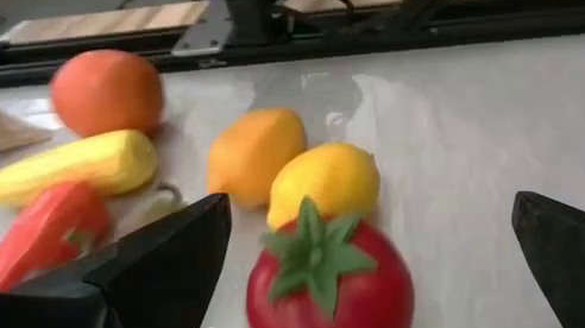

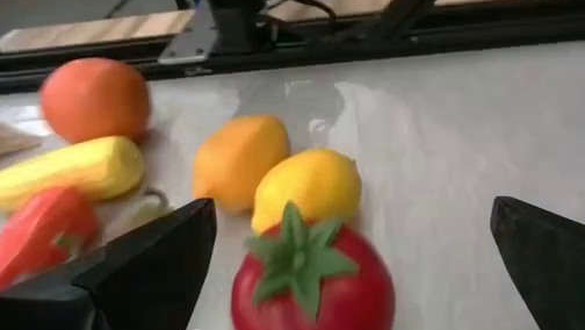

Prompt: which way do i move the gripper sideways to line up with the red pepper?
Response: left

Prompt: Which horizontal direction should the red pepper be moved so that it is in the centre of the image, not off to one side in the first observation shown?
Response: right

